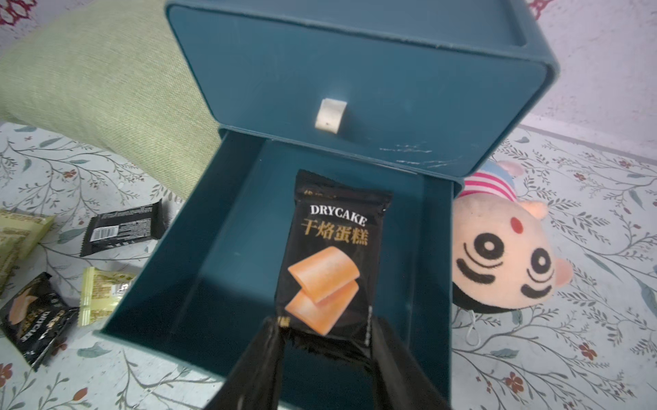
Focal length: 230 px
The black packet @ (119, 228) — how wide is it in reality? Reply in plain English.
Width-wise, the black packet @ (119, 228) comes in at 1.7 in.

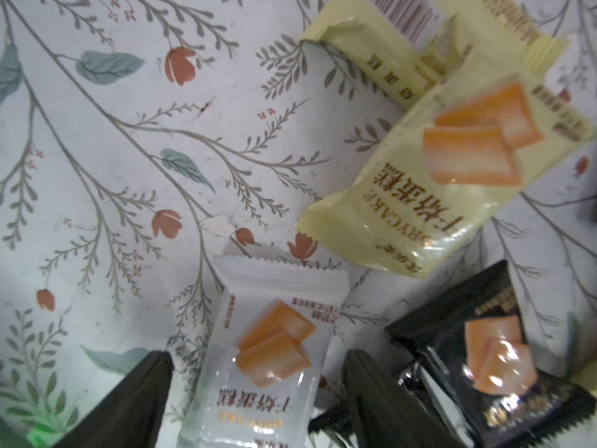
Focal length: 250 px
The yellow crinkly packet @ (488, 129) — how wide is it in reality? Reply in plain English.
Width-wise, the yellow crinkly packet @ (488, 129) comes in at 1.5 in.

